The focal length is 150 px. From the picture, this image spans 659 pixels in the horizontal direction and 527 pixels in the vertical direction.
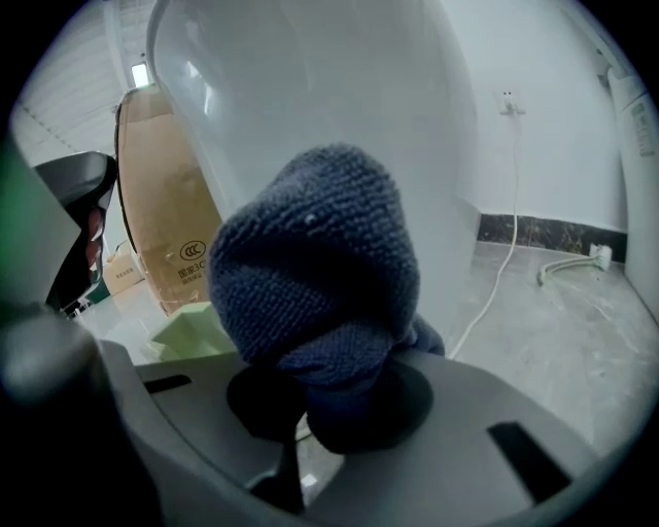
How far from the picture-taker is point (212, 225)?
0.31 meters

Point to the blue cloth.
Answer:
[309,257]

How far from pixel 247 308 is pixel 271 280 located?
0.050 ft

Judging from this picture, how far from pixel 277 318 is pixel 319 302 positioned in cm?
1.8

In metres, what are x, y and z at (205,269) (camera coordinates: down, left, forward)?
(0.021, 0.306, 0.310)

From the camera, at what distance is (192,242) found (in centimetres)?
28.3

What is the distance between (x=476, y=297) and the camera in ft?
0.74

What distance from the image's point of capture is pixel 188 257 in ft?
0.92

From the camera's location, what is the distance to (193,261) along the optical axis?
289 millimetres

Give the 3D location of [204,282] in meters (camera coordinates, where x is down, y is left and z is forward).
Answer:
(0.054, 0.311, 0.310)

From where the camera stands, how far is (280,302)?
0.187ft

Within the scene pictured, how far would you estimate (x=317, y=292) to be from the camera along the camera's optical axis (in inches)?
2.36

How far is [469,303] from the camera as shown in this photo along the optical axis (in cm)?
22.5
